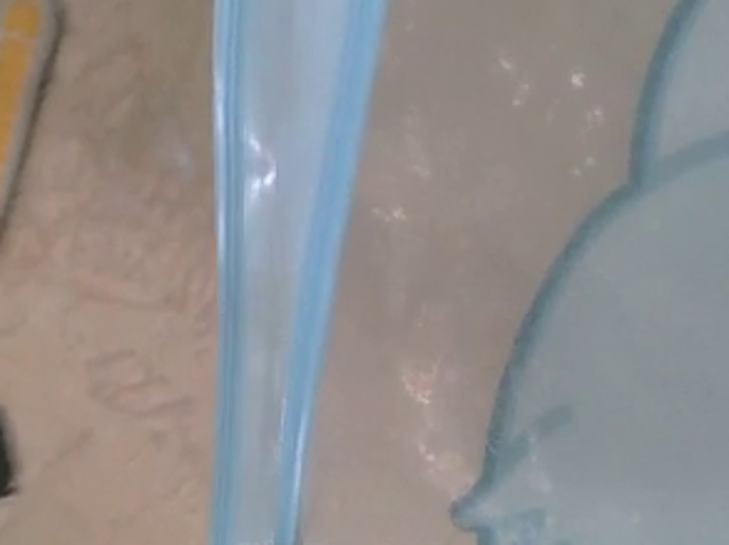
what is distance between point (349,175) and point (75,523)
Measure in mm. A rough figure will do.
They're about 160 mm apart.
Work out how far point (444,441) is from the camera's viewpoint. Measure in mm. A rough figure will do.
Close to 255 mm.
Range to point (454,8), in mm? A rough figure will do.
Close to 257 mm.
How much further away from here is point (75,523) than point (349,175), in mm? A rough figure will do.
by 62 mm
